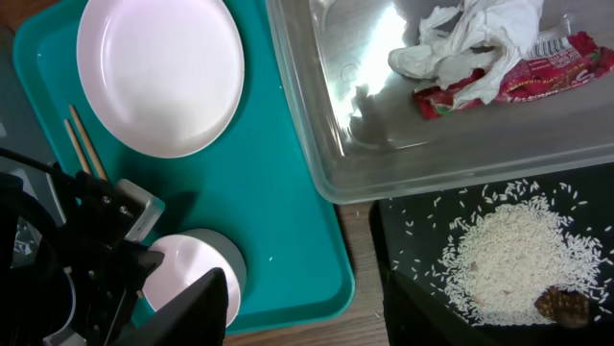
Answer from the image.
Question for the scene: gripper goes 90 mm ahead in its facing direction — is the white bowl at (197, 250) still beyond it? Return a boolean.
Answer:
true
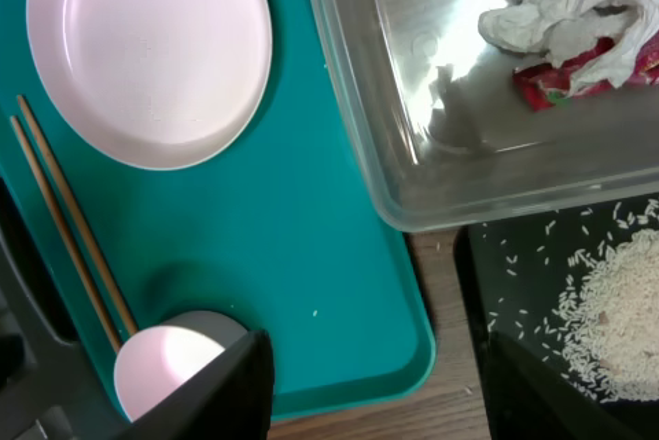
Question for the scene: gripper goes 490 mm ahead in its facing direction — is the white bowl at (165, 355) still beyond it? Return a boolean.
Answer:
false
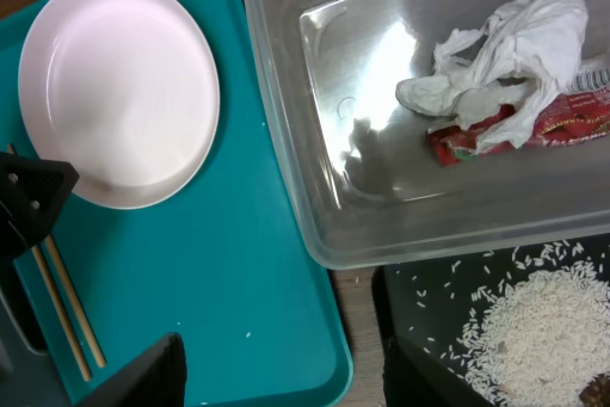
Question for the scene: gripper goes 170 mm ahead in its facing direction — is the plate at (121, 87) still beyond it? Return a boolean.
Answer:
true
